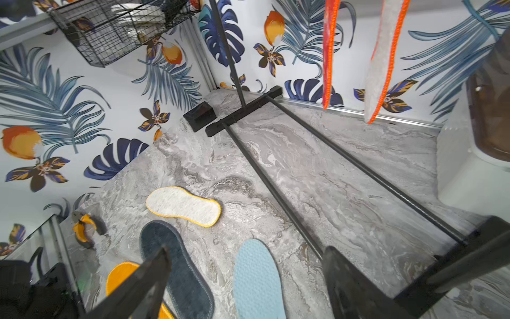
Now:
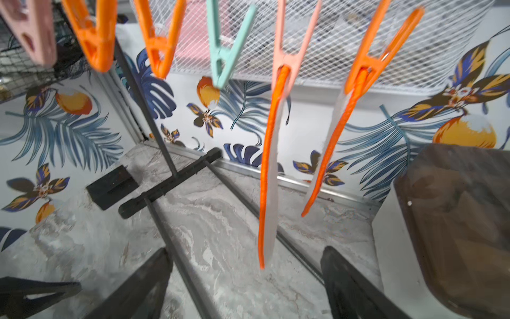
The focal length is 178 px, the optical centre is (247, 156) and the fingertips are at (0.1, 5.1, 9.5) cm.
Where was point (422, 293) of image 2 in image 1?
[470, 156]
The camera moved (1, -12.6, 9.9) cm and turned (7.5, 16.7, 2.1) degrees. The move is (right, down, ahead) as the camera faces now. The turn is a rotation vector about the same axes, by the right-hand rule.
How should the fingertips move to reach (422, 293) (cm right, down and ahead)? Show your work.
In image 1: (470, 156)
Lens distortion: small, but non-square pixels can throw off triangulation
Depth by eye ≈ 21.3 cm
Right of the camera ≈ 21.0 cm
Down from the camera ≈ 15.3 cm
Offset = (right, down, depth) - fingertips = (21.0, 15.3, 21.3) - (0.1, 5.1, 9.5) = (20.9, 10.2, 11.8) cm
Would the fingertips close on that exact spot? no
